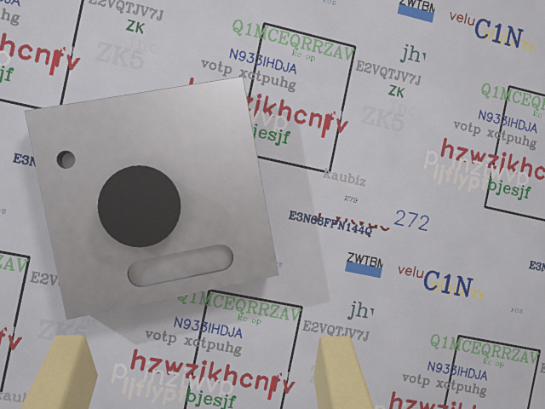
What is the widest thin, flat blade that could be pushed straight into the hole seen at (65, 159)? 10 mm
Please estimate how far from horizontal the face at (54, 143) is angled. 0°
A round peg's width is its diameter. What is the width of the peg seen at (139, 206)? 41 mm
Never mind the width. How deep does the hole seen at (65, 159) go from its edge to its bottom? 12 mm
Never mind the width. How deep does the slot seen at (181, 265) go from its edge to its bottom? 6 mm
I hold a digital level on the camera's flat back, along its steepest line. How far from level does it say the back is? 12°
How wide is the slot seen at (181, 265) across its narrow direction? 15 mm
